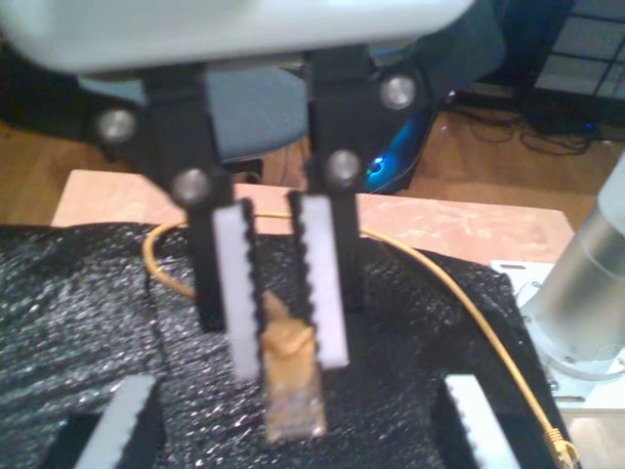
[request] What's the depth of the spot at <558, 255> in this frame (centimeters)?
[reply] 69.8 centimetres
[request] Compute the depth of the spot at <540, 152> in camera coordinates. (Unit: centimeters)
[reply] 235.3 centimetres
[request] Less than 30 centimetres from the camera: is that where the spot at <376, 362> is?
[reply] No
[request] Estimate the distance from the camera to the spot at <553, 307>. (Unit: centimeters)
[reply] 55.9 centimetres
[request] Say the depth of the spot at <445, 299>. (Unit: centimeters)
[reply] 51.2 centimetres
